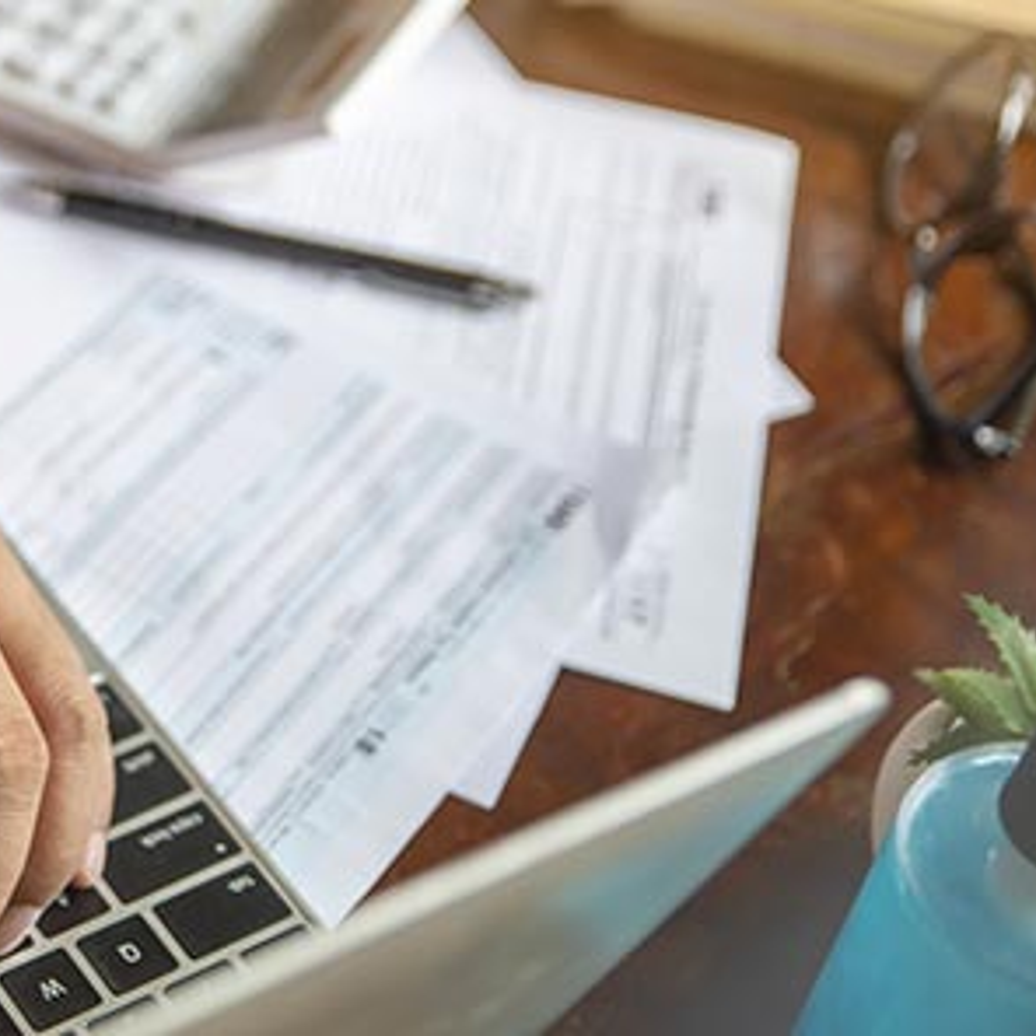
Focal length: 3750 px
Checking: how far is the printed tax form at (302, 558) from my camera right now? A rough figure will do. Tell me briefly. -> 94 cm from the camera.
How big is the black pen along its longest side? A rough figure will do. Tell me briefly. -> Looks like 14 cm.
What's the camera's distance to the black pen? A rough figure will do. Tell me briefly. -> Maybe 100 cm.
